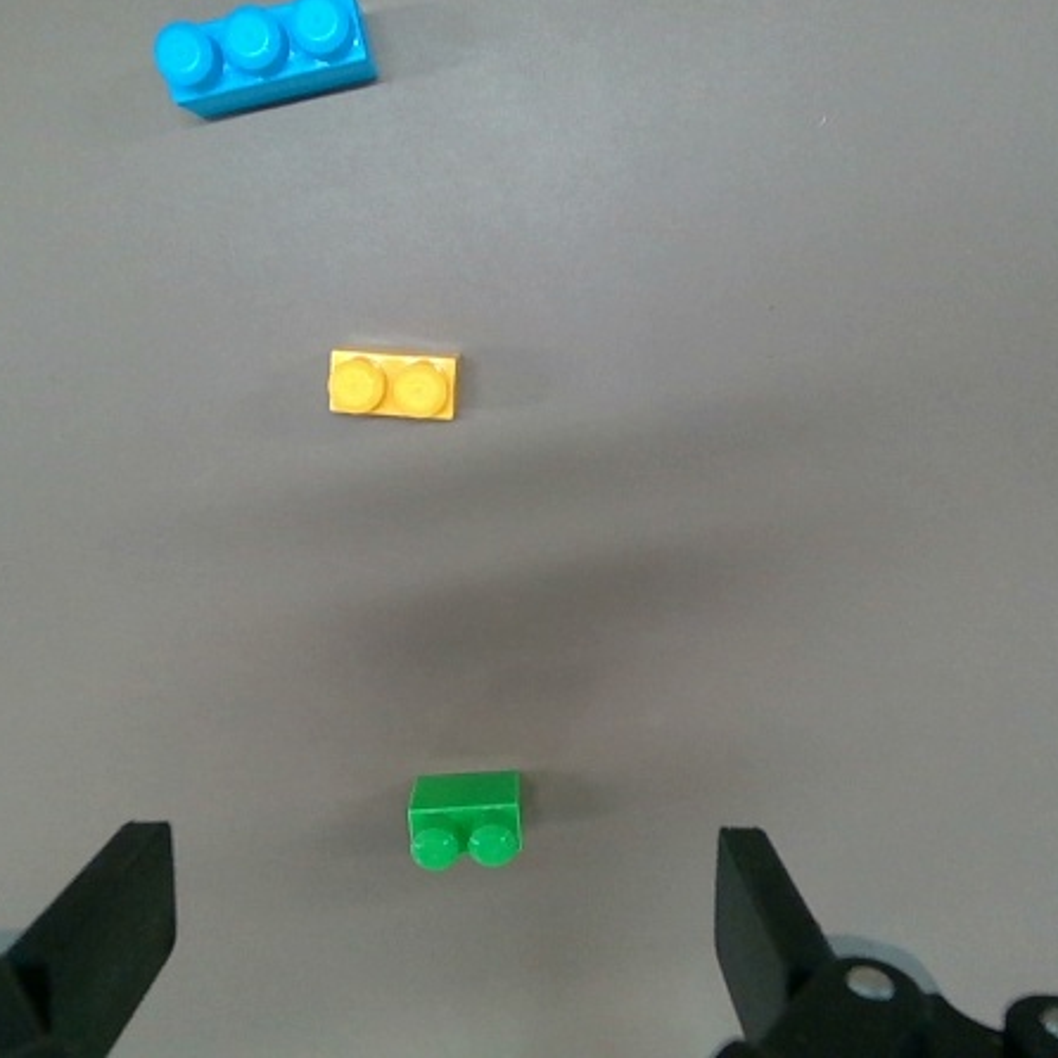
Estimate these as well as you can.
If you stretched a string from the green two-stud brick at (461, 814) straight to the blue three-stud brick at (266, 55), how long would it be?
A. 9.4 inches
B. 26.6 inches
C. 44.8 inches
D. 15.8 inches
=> D
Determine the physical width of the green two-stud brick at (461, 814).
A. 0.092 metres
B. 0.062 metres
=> B
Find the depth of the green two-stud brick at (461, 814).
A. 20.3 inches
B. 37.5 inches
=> A
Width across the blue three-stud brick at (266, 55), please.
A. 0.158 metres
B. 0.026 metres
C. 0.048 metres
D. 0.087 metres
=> C
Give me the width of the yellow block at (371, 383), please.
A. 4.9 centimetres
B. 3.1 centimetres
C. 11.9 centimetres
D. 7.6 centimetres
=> B
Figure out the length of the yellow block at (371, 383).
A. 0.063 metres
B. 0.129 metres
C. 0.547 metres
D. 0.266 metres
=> A
